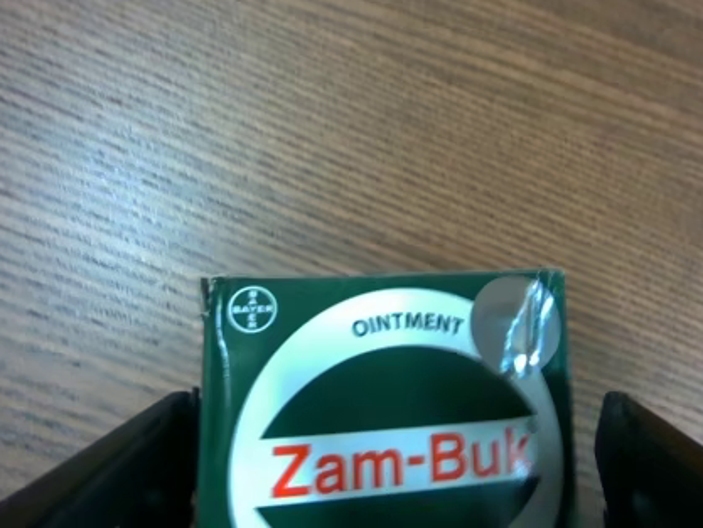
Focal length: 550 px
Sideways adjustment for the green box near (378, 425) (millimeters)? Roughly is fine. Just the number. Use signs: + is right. -3
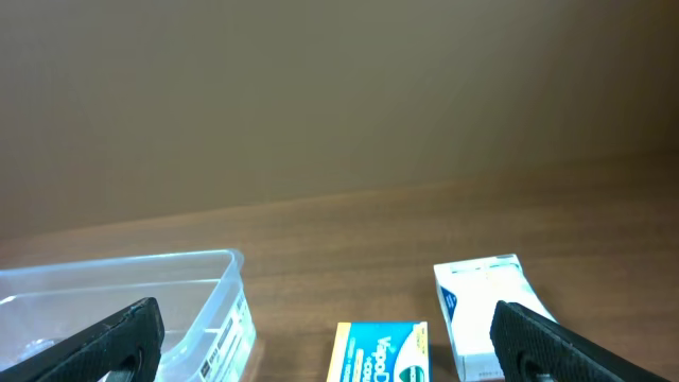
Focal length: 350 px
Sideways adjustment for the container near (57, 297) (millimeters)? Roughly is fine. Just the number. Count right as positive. -316
